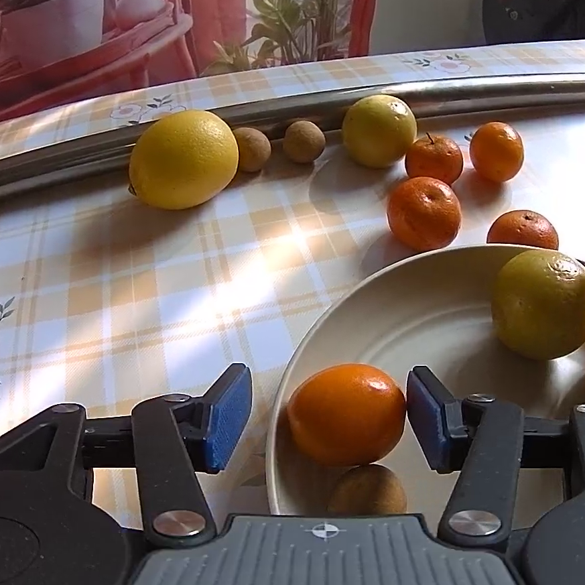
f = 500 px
- To pick up the large lemon at (x=378, y=125), how wide is it across?
- 4.6 cm
- From the camera, how far is the orange at (x=348, y=413)?
- 13.9 cm
